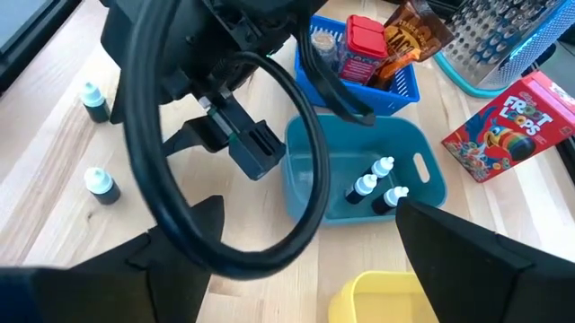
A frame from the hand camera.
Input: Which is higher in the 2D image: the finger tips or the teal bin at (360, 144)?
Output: The teal bin at (360, 144)
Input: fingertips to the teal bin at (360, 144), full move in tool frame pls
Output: 7.4 cm to the right; 4.5 cm down; 22.2 cm forward
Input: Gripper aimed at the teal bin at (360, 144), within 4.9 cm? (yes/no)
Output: No
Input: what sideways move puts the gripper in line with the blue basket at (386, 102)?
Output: 10.9 cm to the right
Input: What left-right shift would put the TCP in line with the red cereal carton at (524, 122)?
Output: 24.2 cm to the right
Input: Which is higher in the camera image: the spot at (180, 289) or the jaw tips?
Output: The jaw tips
